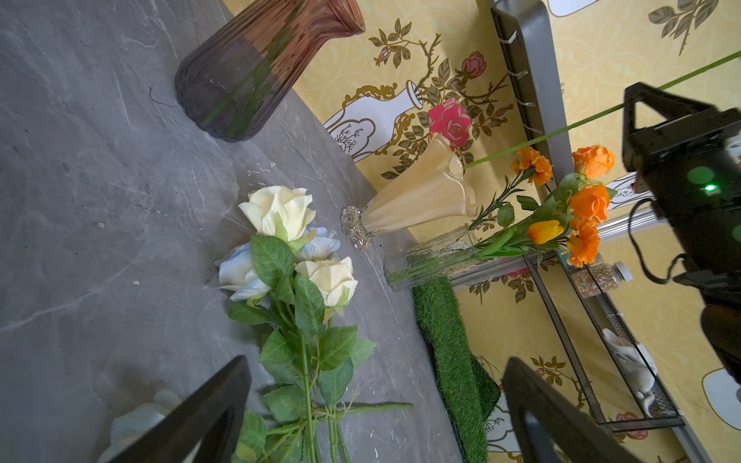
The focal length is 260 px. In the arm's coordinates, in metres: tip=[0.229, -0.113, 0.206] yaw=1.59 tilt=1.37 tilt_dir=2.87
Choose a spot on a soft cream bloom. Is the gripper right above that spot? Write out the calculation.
Soft cream bloom: pixel (330, 274)
Spot straight below the gripper: (139, 423)
Offset right in the image ≈ 0.092 m
Offset up in the image ≈ 0.133 m
Image right, in the arm's axes = (cos(yaw), sin(yaw)) = (cos(1.59), sin(1.59)) = (-0.019, 1.000)
Image up, in the arm's axes = (-sin(yaw), cos(yaw)) = (-1.000, -0.019)
Move = offset right * image right + offset up * image up = 0.092 * (-0.019, 1.000) + 0.133 * (-1.000, -0.019) = (-0.135, 0.089) m
New position = tip + move = (0.229, -0.113) + (-0.135, 0.089) = (0.094, -0.024) m
Distance to move = sqrt((-0.135)^2 + 0.089^2) = 0.162 m
Lined up (within 0.02 m)? 0.162 >= 0.02, so no
